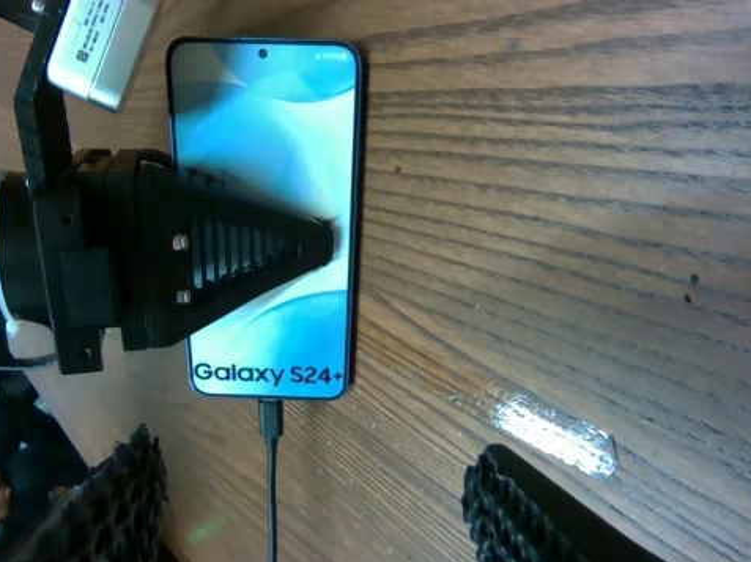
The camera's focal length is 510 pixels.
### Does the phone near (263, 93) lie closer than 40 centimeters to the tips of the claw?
Yes

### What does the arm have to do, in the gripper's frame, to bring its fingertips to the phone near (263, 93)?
Left by 2.8 centimeters, up by 5.4 centimeters and forward by 14.4 centimeters

